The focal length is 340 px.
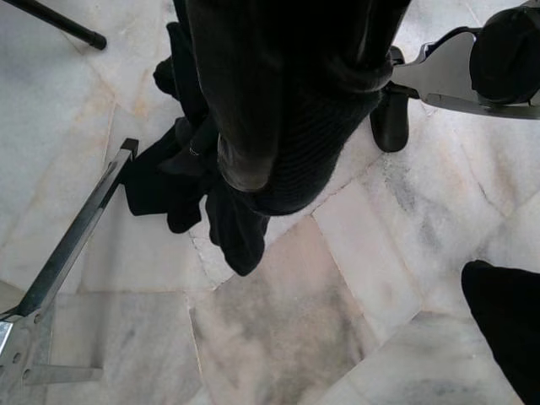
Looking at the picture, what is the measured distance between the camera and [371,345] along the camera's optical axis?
64.4cm

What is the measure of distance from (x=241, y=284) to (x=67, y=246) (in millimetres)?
311

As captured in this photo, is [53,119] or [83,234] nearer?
[83,234]

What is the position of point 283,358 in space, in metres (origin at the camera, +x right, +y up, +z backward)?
(0.027, -0.285, -0.626)

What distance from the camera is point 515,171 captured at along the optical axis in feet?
2.176

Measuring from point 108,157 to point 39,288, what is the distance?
11.96 inches

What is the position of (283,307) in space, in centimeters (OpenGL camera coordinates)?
(2.7, -18.8, -62.0)

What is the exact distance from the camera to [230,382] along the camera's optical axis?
0.615 metres

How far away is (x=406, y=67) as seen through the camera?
475 mm

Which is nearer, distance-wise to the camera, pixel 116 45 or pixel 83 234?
pixel 83 234

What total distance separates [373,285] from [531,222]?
1.167 feet

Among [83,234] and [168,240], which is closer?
[83,234]

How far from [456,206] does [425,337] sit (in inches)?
10.48

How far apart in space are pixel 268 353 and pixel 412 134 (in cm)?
49.1

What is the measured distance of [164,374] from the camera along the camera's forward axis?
0.595m

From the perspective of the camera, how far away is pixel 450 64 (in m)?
0.374

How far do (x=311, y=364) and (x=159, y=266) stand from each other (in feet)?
1.112

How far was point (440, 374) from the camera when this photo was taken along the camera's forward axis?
2.179ft

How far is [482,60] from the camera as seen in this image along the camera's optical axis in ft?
1.046

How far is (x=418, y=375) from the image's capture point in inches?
25.94

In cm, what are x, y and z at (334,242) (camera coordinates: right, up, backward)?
(12.1, -6.8, -62.5)
